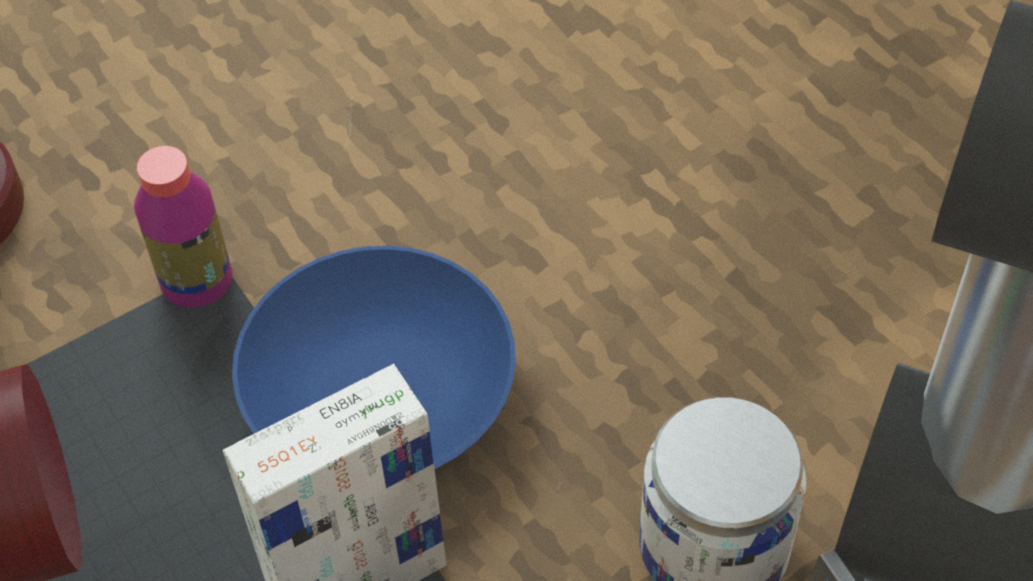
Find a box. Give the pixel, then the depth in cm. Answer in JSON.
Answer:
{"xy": [344, 488], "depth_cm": 86.5}

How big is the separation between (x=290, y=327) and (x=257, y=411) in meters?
0.070

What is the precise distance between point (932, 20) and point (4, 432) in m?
0.844

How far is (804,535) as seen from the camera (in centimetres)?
100.3

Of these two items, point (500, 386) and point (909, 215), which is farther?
point (909, 215)

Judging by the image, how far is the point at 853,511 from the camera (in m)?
0.773

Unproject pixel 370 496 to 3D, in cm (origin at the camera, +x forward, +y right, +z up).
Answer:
(88.6, -7.6, -10.8)

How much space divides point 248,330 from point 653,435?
26.0 centimetres

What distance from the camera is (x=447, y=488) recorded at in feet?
3.369

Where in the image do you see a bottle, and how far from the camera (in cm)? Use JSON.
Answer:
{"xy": [181, 229], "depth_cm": 104.3}

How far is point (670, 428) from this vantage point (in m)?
0.928

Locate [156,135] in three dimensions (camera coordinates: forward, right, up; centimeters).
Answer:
(119.7, -25.6, 11.0)

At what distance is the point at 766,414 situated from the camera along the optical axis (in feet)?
3.057

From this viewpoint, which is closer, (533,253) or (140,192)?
(140,192)

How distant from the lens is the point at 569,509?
1.017m

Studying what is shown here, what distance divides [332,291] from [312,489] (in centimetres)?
25.8

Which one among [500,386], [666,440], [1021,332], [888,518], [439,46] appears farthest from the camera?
[439,46]

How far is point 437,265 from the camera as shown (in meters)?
1.078

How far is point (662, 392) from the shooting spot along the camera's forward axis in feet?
3.488
